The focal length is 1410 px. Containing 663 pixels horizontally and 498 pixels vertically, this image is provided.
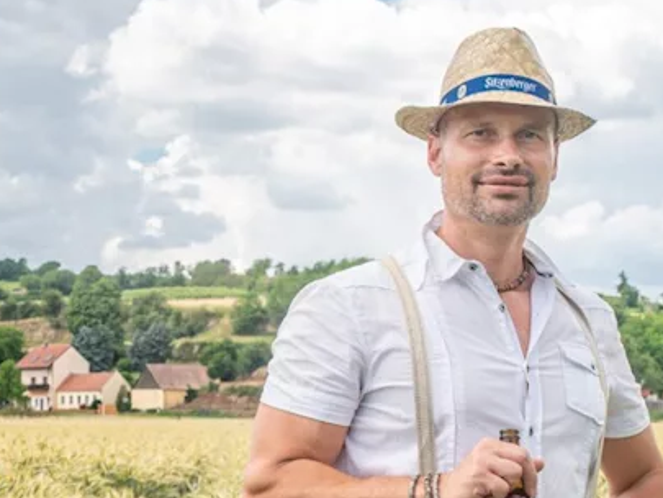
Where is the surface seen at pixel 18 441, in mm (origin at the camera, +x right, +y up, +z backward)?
(-4131, -2537, -18261)

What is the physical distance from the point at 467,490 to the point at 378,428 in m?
0.29

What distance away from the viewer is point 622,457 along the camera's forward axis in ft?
10.9

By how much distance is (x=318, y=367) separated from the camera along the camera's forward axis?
104 inches

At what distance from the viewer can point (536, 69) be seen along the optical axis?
110 inches

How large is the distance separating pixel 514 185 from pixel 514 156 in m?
0.06

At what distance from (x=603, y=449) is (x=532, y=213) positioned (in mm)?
801

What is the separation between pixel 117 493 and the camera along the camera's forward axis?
1045cm

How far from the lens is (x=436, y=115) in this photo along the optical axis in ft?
9.64

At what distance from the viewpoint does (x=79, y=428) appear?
31379 millimetres

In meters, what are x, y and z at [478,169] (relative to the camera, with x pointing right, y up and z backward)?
(0.28, 0.15, -2.77)

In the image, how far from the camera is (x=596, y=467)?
3.02 metres

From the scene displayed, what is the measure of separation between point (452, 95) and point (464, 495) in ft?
2.60

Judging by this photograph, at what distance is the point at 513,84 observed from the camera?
2735mm

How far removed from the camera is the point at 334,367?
2643 millimetres

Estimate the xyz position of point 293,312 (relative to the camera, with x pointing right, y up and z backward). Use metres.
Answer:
(-0.07, -0.12, -2.74)
